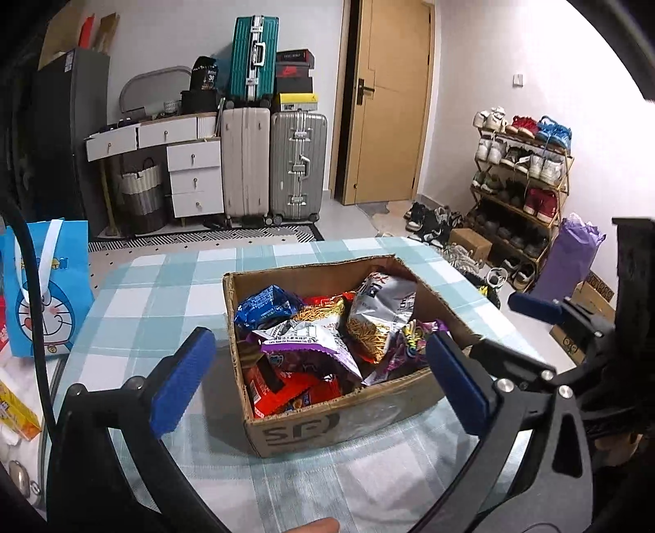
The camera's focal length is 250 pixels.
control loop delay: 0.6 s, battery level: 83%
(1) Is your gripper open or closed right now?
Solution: Open
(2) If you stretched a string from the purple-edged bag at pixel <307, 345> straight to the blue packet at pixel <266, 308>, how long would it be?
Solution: 0.089 metres
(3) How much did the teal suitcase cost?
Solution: Can't tell from the photo
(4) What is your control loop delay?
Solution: My control loop delay is 0.6 s.
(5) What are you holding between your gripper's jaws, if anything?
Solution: Nothing
